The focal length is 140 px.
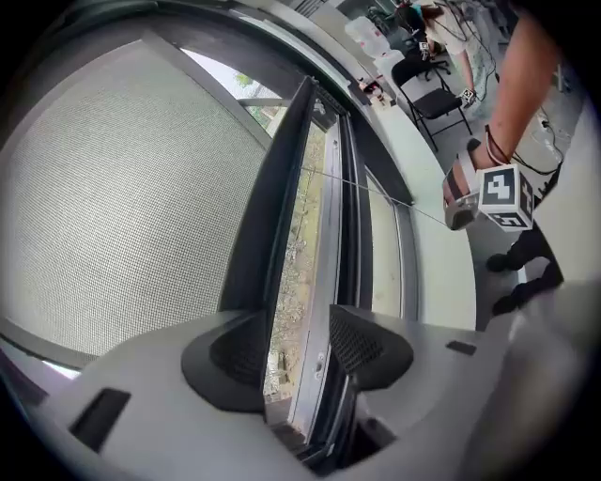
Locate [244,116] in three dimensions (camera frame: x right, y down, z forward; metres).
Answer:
(-0.194, -0.443, 0.402)

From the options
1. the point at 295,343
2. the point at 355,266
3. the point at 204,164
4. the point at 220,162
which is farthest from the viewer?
the point at 295,343

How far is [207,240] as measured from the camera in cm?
33.4

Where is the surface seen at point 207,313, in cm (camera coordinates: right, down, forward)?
(-24.0, 19.6, 31.1)

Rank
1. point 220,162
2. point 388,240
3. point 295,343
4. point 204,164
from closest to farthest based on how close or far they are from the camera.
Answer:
1. point 204,164
2. point 220,162
3. point 388,240
4. point 295,343

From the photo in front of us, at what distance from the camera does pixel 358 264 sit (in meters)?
0.196

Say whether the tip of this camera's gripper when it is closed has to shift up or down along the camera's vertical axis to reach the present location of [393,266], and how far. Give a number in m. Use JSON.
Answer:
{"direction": "down", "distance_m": 0.101}

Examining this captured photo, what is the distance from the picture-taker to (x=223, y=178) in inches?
14.87

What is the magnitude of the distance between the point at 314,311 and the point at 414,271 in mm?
665

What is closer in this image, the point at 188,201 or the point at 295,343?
the point at 188,201

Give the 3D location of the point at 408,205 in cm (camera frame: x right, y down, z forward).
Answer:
(69.5, -21.3, 74.7)

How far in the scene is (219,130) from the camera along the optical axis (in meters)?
0.358

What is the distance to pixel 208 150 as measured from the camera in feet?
1.102

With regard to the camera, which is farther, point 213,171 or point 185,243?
point 213,171

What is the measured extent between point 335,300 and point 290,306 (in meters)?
1.490

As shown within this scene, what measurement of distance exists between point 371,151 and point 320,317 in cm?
63.9

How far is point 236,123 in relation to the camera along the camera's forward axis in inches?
16.17

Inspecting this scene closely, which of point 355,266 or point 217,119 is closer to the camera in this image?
point 355,266

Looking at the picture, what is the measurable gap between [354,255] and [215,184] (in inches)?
15.73

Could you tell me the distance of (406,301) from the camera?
57.7 cm

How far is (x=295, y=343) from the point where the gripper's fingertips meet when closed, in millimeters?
1564

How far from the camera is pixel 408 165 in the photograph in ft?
2.662

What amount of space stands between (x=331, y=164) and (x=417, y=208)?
0.736 m

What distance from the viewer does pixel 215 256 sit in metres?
0.351

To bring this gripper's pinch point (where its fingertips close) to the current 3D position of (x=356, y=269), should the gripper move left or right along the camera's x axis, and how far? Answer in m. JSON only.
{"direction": "right", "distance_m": 0.077}

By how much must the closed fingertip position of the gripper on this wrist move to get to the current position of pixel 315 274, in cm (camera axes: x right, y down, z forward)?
(2.7, 2.1, 17.8)

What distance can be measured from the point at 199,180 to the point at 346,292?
42.5cm
